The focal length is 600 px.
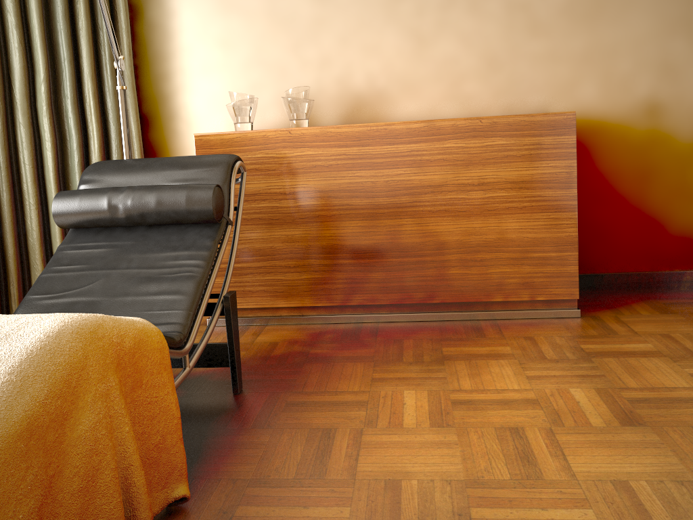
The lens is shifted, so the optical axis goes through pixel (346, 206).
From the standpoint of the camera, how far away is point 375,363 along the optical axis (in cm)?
220

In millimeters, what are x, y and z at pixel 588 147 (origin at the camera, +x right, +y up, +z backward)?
(1198, 292, -2960)

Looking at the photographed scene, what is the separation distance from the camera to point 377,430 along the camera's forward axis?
5.52ft

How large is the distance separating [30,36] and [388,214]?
1799 mm

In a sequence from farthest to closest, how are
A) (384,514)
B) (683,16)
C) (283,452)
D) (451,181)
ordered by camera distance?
(683,16)
(451,181)
(283,452)
(384,514)

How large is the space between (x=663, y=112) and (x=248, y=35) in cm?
210

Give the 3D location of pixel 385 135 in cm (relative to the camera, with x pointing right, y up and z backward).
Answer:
(17, 31, -262)

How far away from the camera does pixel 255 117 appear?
3.11 metres

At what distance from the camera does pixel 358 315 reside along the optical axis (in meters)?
2.73

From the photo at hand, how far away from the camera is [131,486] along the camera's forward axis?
1149mm

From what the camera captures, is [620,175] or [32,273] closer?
[32,273]

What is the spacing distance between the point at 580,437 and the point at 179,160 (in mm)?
1571

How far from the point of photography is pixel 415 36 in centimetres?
299

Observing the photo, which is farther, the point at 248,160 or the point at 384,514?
the point at 248,160

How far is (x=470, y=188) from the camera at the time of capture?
2.60m

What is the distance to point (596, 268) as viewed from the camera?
3017 mm

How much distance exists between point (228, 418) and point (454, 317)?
47.9 inches

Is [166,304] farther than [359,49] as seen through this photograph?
No

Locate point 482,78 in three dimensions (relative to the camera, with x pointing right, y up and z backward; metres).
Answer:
(0.68, 0.63, -2.98)

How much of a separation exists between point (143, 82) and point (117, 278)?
1609mm

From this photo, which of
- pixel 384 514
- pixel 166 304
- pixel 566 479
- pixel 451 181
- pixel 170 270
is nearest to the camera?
pixel 384 514

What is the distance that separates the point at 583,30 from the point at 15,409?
2846 mm

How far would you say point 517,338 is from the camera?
7.87ft
